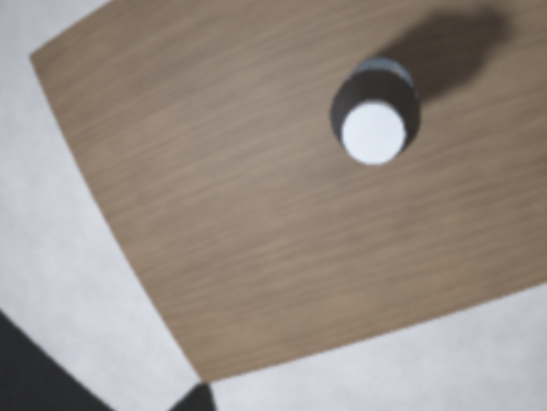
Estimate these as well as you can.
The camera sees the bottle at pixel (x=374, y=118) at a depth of 24.9 centimetres.
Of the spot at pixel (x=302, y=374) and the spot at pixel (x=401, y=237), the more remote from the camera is the spot at pixel (x=302, y=374).
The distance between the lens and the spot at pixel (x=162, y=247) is 48.5 centimetres.
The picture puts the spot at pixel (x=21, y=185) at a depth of 49.7 centimetres.
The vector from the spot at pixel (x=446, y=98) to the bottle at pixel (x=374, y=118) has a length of 16.6 centimetres.
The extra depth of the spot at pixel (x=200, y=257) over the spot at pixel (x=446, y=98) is 9.5 centimetres.
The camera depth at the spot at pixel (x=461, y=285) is 43.7 centimetres.
